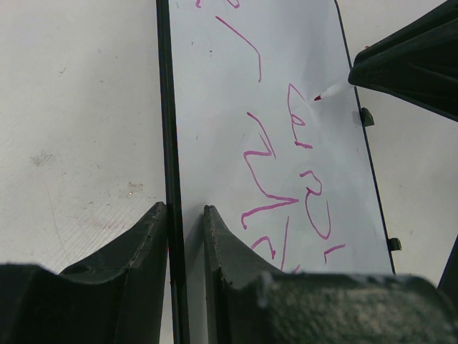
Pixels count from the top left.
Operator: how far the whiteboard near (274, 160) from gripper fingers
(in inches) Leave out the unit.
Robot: 3.2
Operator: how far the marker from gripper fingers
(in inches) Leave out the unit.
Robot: 9.6
